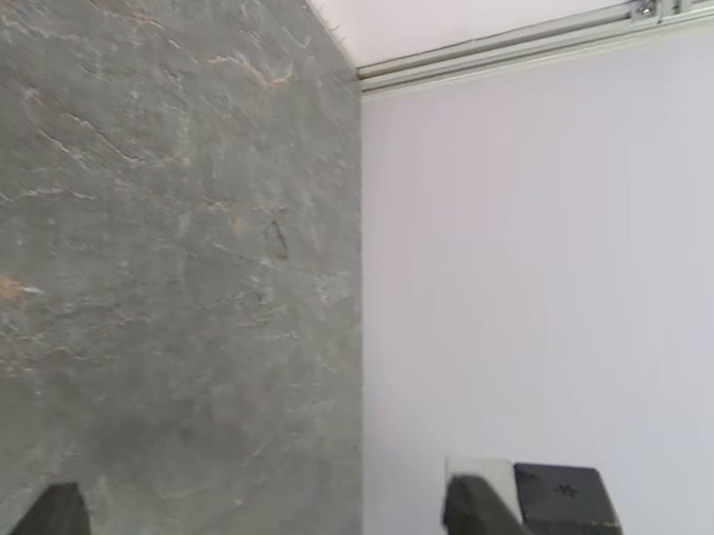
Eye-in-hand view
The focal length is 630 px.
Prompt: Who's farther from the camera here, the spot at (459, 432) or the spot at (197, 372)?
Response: The spot at (459, 432).

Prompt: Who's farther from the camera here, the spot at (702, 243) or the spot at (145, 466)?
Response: The spot at (702, 243).

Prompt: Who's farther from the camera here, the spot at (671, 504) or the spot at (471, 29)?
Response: The spot at (471, 29).

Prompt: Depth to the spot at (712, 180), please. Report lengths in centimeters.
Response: 76.8 centimeters.

